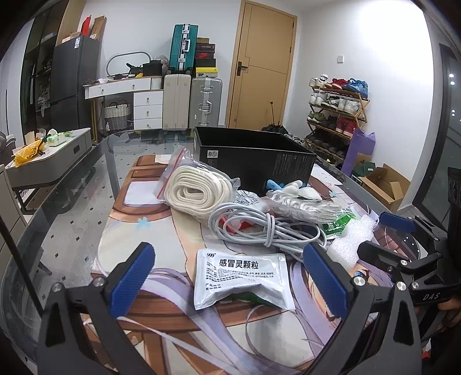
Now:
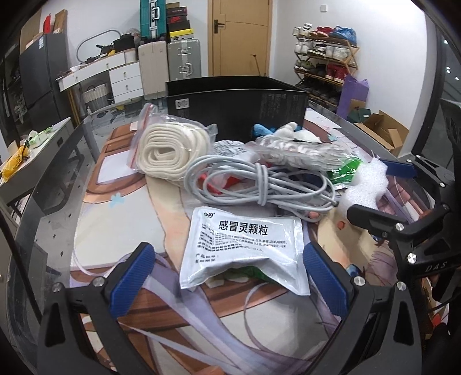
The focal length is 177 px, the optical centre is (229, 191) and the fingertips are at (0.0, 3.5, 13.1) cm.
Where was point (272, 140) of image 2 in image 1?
[281, 196]
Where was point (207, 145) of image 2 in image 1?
[230, 193]
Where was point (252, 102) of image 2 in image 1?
[268, 160]
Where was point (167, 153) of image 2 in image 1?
[195, 194]
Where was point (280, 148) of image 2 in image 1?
[287, 205]
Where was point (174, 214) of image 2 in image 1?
[195, 244]
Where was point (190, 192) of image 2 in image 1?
[212, 229]
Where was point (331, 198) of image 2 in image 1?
[323, 245]
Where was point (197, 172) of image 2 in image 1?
[220, 214]
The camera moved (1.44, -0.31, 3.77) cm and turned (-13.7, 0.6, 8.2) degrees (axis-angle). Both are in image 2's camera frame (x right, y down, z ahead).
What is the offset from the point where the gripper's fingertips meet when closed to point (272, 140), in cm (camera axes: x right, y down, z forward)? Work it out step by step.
Same point in image 1: (281, 196)
Lens distortion: small
Corrected for the turn = (281, 196) rotated by (13.7, -0.6, -8.2) degrees = (277, 146)
Shift in y = 146 - 140 = 6 px, too small to triangulate
Estimated depth ≈ 14.5 cm
Right of the camera ≈ 3.7 cm
Down from the camera ≈ -4.4 cm
Offset = (right, down, depth) - fingertips = (3.7, -4.4, 14.5) - (0.0, 3.5, 13.1) = (3.7, -7.9, 1.4) cm
Is that point where the fingertips would close? no
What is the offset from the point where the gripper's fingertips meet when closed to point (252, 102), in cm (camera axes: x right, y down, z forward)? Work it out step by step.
Same point in image 1: (268, 160)
Lens distortion: too large to triangulate
Estimated depth ≈ 17.9 cm
Right of the camera ≈ 2.5 cm
Down from the camera ≈ -10.0 cm
Offset = (right, down, depth) - fingertips = (2.5, -10.0, 17.9) - (0.0, 3.5, 13.1) = (2.5, -13.5, 4.8) cm
Is that point where the fingertips would close? no
